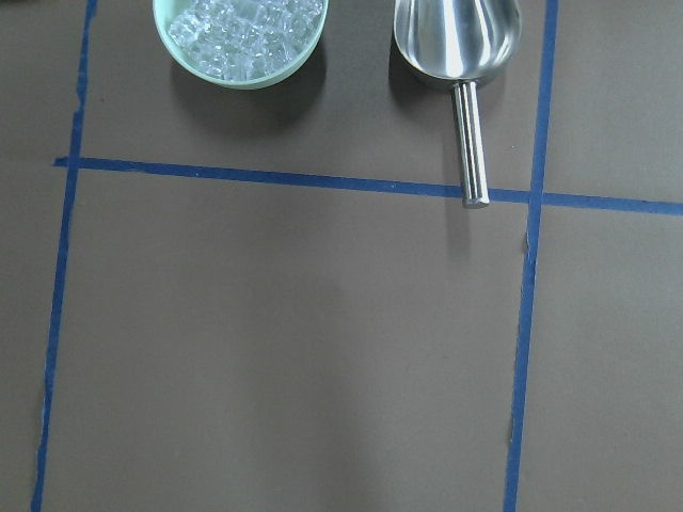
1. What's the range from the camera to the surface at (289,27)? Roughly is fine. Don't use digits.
fifteen inches
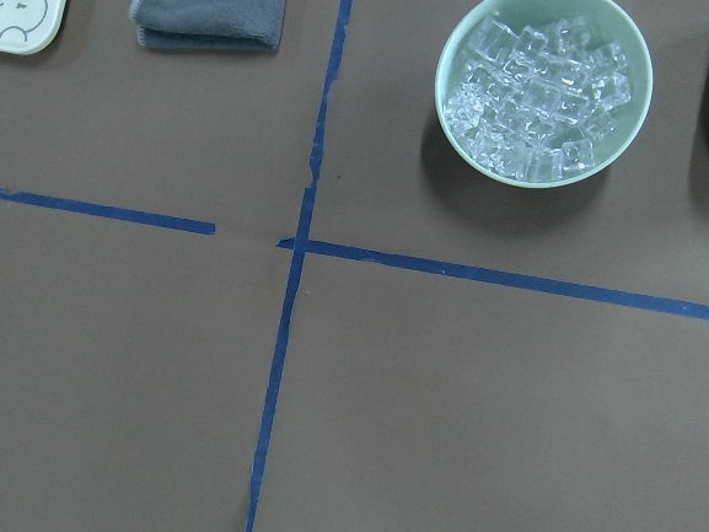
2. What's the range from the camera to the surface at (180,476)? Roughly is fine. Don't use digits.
eighteen inches
